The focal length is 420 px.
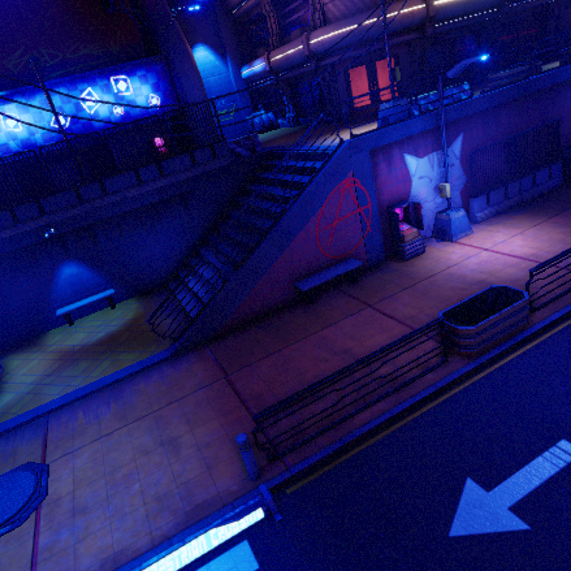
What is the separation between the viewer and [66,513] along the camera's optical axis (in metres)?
8.48

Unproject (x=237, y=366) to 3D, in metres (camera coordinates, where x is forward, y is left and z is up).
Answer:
(11.95, 1.43, -2.32)

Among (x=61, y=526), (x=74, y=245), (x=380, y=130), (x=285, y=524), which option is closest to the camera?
(x=285, y=524)

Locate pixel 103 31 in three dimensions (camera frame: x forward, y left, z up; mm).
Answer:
(20876, 9537, 13219)

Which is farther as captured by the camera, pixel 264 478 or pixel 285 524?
pixel 264 478

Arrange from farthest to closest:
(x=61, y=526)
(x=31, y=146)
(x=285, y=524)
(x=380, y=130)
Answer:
(x=31, y=146) → (x=380, y=130) → (x=61, y=526) → (x=285, y=524)

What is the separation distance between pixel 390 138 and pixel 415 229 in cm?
337

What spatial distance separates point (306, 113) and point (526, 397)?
74.2 feet

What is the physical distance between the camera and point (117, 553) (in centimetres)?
745

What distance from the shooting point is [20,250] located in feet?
51.9

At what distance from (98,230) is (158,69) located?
10.7 meters

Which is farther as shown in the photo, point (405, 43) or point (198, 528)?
point (405, 43)

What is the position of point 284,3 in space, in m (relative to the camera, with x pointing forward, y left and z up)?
(24.30, 0.16, 16.61)

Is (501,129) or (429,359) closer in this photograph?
(429,359)

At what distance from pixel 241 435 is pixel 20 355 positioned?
12240mm

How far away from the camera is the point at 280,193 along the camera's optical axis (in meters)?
16.1

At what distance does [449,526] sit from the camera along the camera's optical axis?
274 inches

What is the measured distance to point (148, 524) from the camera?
785 cm

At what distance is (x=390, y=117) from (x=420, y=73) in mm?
8303

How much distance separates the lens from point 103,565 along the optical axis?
24.0ft

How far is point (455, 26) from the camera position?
69.4 ft

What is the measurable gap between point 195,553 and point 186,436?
9.42 feet

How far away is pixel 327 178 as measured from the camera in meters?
13.9
